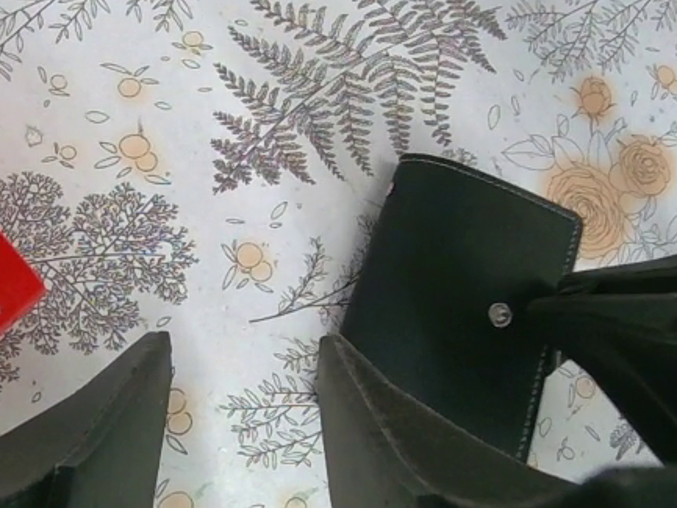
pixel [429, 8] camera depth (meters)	0.31
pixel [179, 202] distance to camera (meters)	0.25
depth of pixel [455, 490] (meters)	0.07
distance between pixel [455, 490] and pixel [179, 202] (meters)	0.20
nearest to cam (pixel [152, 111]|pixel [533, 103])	pixel [152, 111]
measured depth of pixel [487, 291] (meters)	0.26
